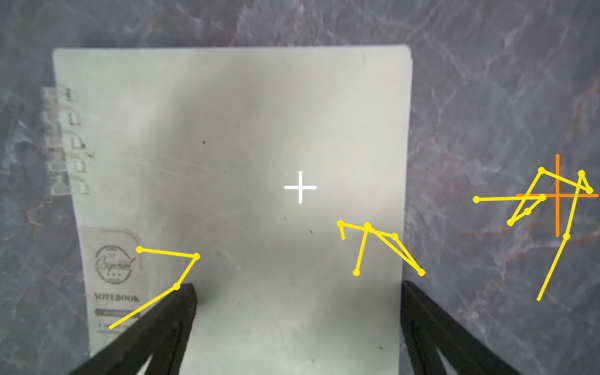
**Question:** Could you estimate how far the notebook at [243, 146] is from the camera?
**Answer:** Depth: 0.093 meters.

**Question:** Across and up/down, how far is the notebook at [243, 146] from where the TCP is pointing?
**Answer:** Adjust 0.024 meters to the left and 0.060 meters up.

